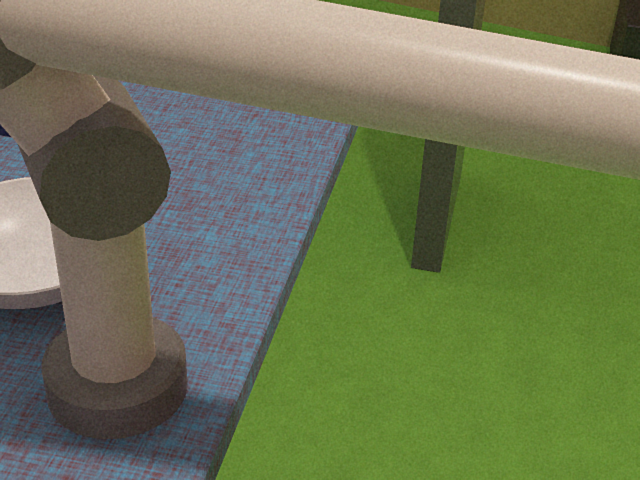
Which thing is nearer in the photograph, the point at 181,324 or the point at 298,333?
the point at 181,324

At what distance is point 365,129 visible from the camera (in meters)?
2.880

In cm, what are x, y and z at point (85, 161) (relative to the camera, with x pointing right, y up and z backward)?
(-12.6, 4.2, -53.1)

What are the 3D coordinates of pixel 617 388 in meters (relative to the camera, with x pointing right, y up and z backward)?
(0.615, -0.307, -2.046)

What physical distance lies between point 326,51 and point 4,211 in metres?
0.452

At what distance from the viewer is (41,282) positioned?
0.772 meters

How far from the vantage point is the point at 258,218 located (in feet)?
2.828

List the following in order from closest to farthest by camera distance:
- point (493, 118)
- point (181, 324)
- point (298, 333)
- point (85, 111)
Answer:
point (493, 118), point (85, 111), point (181, 324), point (298, 333)

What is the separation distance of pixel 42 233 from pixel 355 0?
2983mm

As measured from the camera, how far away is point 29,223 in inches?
32.37

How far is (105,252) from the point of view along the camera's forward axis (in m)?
0.584

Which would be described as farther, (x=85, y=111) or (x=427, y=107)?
(x=85, y=111)

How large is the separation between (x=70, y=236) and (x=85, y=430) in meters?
0.142

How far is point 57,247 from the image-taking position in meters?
0.594

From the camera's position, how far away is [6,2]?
1.523 feet

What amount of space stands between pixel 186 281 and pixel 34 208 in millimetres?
149

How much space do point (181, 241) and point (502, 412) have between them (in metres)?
1.292

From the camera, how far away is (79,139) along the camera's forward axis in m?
0.522

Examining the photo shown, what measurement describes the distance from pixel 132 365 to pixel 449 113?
0.294 m

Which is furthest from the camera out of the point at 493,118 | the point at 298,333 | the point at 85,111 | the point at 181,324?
the point at 298,333

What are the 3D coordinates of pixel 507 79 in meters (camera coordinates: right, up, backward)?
(0.086, 0.073, -0.452)

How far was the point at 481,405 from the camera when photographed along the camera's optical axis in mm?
1994
